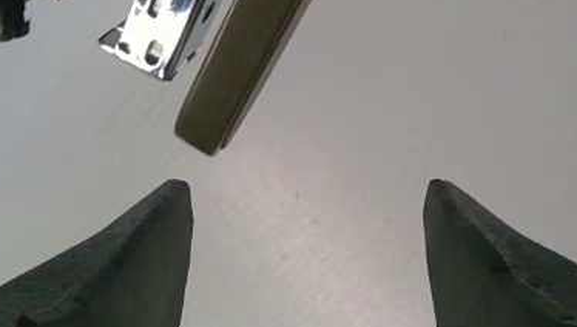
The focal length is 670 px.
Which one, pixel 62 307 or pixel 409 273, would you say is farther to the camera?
pixel 409 273

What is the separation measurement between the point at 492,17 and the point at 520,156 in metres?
0.053

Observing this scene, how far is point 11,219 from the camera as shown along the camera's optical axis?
396 mm

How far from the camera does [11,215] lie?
39.6cm

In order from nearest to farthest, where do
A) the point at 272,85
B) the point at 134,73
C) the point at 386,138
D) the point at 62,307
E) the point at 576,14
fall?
the point at 62,307 < the point at 576,14 < the point at 386,138 < the point at 272,85 < the point at 134,73

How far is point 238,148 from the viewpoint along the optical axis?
0.309m

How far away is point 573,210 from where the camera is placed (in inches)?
9.33

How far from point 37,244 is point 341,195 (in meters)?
0.197

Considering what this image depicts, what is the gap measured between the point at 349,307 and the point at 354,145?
2.75 inches

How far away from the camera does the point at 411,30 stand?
0.260m

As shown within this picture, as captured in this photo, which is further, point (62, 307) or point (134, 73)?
point (134, 73)

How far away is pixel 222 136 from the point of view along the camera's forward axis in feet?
0.322

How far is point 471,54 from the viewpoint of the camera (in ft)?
0.817

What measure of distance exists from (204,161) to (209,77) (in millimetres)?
228

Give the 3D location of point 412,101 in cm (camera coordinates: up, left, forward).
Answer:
(2.5, -5.0, 26.3)

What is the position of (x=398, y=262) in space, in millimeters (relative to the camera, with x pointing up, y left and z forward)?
(-40, -46, 274)

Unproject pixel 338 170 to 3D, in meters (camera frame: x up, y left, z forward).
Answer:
(-0.003, -0.022, 0.283)

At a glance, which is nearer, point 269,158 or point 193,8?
point 193,8

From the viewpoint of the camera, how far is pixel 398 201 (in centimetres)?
27.1

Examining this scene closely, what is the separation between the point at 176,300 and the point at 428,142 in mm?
155

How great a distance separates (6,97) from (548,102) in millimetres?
297

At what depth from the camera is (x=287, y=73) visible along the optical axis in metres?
0.291

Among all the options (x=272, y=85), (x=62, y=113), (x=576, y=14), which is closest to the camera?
(x=576, y=14)
